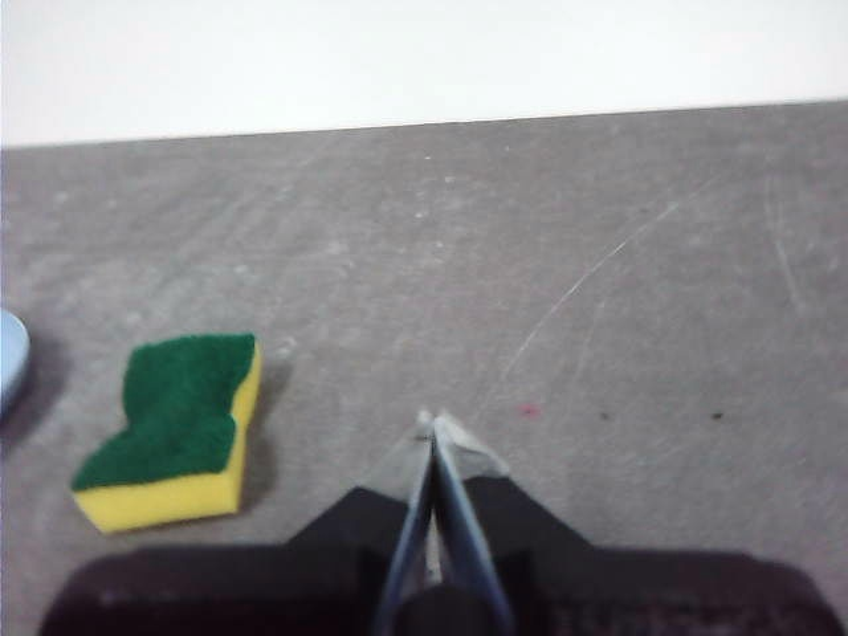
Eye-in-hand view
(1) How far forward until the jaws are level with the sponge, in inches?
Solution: 4.8 inches
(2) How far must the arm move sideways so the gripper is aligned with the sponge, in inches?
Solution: 4.6 inches left
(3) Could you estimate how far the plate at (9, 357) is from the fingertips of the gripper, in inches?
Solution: 14.0 inches
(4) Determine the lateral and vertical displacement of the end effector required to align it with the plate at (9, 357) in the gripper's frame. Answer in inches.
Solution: 10.4 inches left, then 3.4 inches down
